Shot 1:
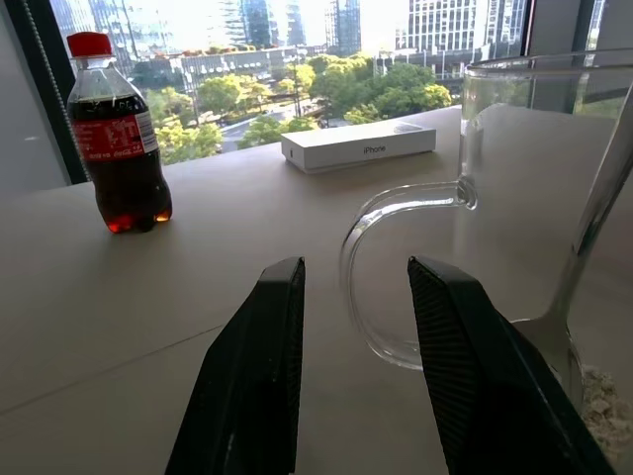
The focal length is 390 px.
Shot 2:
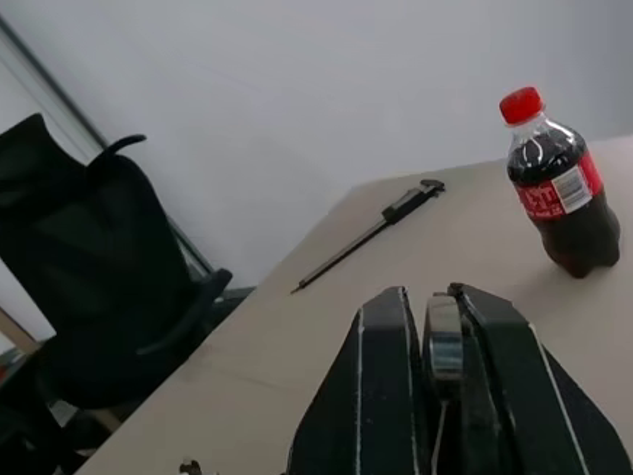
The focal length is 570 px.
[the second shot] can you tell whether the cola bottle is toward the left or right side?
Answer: Right.
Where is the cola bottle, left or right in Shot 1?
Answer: Left.
